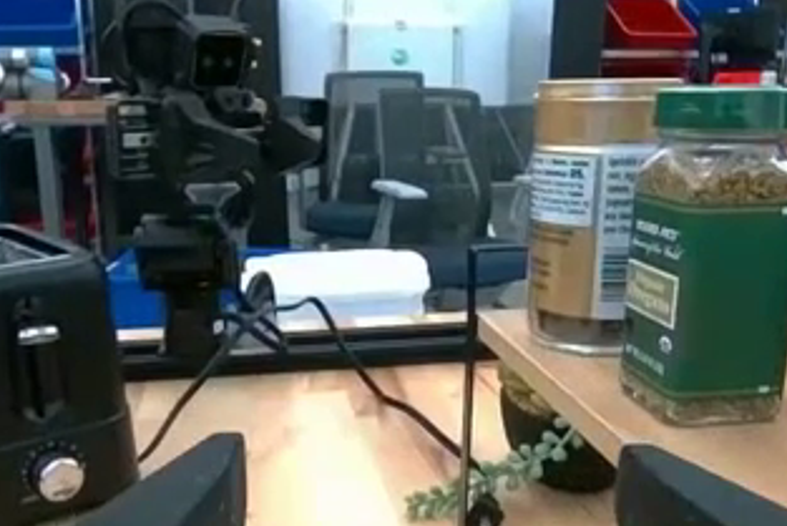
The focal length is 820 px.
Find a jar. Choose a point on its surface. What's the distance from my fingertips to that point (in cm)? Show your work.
Where the fingertips would meet: at (440, 473), depth ~ 10.9 cm
Jar: at (722, 187), depth ~ 24.6 cm
Ahead = object depth - fingertip depth = 24.6 - 10.9 = 13.7 cm
Right of the fingertips ~ 9.9 cm
Down from the fingertips ~ -6.3 cm
Straight-line distance = sqrt(ahead**2 + right**2 + down**2) = sqrt(13.7**2 + 9.9**2 + (-6.3)**2) = 18.0 cm
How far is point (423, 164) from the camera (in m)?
3.16
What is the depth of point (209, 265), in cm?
72.5
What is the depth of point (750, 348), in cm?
26.0
